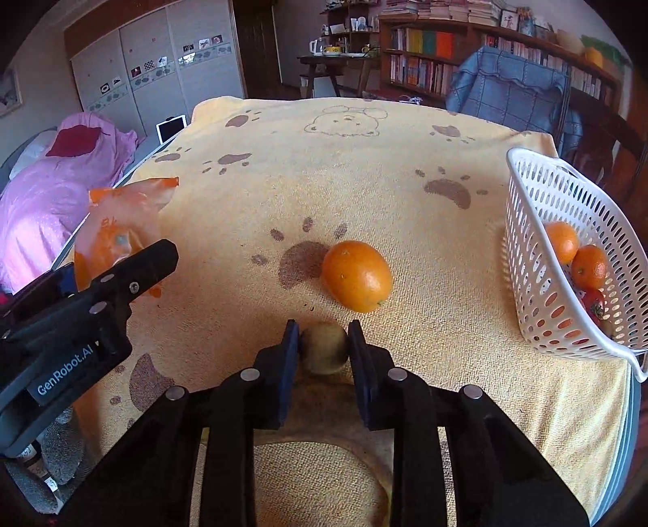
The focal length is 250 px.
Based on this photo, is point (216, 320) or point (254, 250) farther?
point (254, 250)

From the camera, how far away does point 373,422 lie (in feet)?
0.20

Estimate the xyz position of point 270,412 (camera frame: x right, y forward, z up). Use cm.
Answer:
(-1.5, 6.3, -4.3)

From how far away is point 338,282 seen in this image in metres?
0.13

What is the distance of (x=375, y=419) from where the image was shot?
62 mm

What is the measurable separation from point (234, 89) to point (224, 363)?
12.081 feet

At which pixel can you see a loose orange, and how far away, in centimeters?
(357, 275), 12.6 centimeters

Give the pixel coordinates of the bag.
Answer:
(113, 235)

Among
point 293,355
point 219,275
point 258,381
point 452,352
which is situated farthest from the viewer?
point 219,275

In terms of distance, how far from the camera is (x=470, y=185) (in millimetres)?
204

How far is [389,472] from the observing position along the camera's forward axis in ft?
0.25

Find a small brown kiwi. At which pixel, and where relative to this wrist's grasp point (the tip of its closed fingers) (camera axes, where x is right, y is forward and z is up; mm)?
[324, 350], offset (0, -27, 0)

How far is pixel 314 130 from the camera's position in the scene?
0.29 meters

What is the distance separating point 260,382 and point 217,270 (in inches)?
4.73

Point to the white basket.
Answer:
(538,324)

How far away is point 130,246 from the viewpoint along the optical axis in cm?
10.0

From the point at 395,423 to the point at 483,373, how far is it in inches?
3.59

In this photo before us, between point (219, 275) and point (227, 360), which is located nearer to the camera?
point (227, 360)

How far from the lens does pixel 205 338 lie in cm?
14.1

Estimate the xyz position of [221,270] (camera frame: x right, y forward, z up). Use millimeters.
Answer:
(-73, 172, -3)

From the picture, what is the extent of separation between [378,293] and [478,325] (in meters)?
0.07
